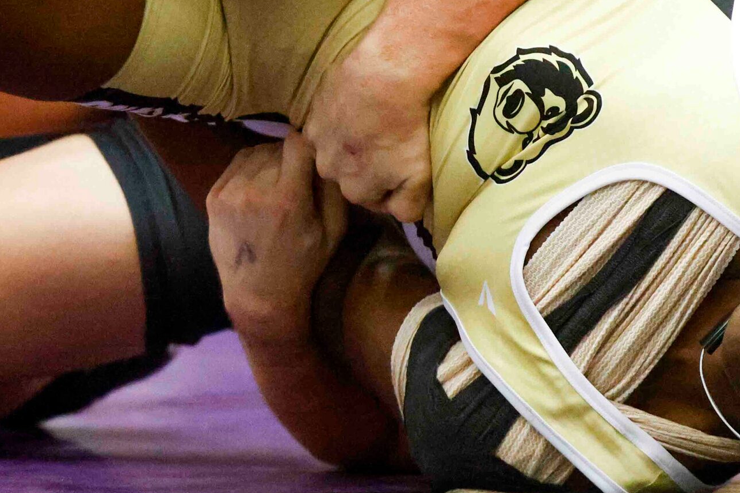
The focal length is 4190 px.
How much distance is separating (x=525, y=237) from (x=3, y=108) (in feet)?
4.36

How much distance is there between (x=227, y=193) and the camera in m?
4.53

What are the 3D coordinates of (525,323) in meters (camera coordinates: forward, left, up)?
(4.09, -0.15, -0.08)

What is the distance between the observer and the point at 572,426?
4099 millimetres

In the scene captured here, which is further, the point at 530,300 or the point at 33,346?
the point at 33,346

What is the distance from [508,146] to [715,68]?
0.73 feet

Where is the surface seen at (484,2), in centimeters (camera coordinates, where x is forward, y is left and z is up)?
(414, -11, 24)

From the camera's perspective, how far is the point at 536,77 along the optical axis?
410 centimetres

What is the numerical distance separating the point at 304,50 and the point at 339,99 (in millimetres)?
98

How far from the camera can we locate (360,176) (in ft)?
14.0

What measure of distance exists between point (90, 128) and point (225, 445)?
23.5 inches

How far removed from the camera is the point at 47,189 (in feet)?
16.8

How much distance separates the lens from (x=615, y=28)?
415cm

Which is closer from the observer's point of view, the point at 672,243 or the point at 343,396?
the point at 672,243

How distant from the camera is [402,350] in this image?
4.32 metres

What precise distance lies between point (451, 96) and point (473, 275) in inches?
7.6

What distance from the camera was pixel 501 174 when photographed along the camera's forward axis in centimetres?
414

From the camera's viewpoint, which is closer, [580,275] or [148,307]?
[580,275]

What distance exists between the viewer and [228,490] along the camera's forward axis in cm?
438

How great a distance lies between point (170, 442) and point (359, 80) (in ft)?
4.18

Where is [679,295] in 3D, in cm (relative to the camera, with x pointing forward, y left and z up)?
(401, -30, -5)
